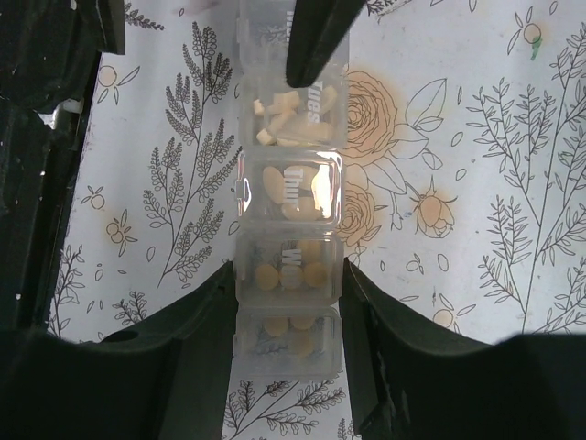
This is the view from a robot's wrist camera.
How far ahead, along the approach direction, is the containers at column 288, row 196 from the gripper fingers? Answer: 1 cm
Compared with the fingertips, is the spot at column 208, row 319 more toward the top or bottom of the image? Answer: bottom
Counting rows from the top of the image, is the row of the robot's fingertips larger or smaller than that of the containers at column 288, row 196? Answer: larger
